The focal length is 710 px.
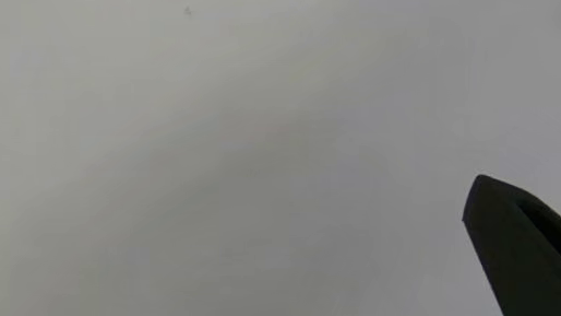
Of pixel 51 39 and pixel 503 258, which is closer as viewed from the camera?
pixel 503 258

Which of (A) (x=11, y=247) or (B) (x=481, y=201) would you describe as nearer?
(B) (x=481, y=201)

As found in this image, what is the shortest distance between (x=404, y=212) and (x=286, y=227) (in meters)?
0.048

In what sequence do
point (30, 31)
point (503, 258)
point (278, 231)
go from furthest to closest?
point (278, 231), point (30, 31), point (503, 258)

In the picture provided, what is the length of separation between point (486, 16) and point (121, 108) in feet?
0.467

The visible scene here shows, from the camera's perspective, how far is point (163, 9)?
275 mm

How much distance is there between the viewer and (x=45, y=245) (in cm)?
29.2

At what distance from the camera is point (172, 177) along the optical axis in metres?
0.289

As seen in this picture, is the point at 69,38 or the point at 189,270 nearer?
the point at 69,38

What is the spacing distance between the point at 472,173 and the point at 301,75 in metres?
0.078

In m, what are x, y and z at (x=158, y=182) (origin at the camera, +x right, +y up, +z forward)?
(-0.051, -0.010, 0.289)

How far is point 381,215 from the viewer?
0.977ft

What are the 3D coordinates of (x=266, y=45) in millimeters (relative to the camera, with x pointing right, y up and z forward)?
(-6, 43, 281)

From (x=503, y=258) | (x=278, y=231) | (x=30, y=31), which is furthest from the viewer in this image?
(x=278, y=231)

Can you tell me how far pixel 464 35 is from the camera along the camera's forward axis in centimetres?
28.5

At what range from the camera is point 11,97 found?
278mm

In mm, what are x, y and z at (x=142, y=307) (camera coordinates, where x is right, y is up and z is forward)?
(-61, -66, 300)

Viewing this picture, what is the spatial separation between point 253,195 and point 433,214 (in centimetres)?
7.3

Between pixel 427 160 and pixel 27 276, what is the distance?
0.175 metres

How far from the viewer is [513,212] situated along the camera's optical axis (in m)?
0.112

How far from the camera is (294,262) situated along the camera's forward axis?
11.80 inches

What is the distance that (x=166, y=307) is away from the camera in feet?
0.987

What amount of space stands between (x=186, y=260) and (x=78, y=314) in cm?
5.5
